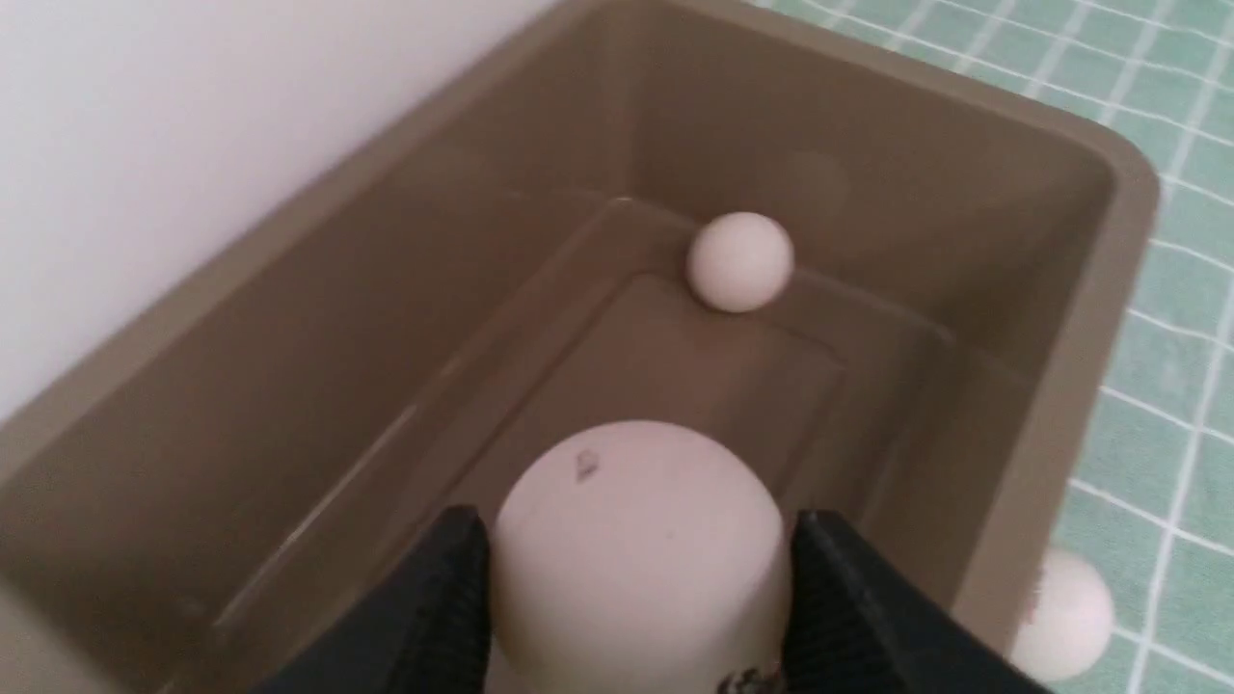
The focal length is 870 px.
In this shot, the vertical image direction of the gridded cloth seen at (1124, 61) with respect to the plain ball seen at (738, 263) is up.
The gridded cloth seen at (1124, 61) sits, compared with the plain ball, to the right in the photo.
